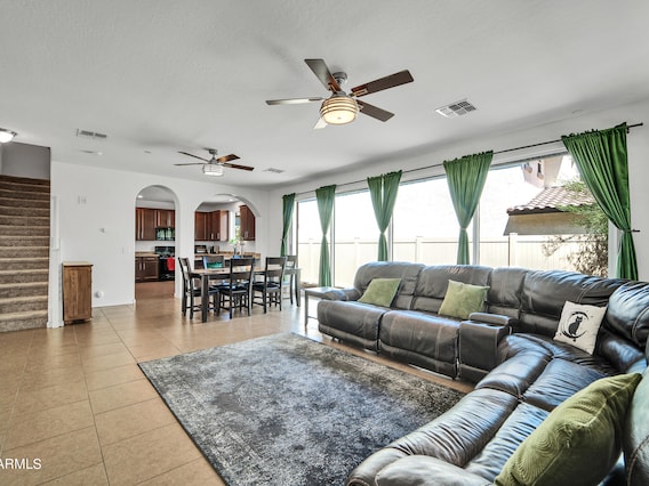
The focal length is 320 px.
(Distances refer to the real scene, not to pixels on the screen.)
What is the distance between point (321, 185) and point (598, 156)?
4909 millimetres

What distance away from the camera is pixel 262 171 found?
6826mm

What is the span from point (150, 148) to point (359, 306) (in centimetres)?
411

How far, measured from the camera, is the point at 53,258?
474 cm

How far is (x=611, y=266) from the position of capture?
11.9ft

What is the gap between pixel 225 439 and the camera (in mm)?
2112

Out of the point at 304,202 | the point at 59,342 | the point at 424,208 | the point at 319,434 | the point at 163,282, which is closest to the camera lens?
the point at 319,434

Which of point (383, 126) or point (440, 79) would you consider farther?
point (383, 126)

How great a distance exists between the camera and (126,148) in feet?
17.1

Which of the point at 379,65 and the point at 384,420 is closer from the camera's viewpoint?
the point at 384,420

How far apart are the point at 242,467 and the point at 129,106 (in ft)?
12.2

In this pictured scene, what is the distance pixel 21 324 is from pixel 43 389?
2.69m

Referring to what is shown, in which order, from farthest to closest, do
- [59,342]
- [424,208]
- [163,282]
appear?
[163,282] → [424,208] → [59,342]

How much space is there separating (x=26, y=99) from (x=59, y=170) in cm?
305

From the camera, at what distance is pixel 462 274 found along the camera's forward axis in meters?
3.90

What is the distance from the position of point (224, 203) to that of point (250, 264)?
23.4ft

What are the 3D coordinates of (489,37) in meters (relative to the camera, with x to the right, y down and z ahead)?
(1.22, -1.52, 2.39)

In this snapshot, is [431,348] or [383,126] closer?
[431,348]

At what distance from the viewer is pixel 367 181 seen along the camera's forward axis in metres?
6.31

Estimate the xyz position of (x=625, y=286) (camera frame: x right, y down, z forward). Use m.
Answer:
(2.37, 0.35, 2.55)

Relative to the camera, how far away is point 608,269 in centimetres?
368

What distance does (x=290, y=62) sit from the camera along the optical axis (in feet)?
8.87

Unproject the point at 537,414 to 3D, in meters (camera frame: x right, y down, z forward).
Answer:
(1.06, 0.86, 1.61)
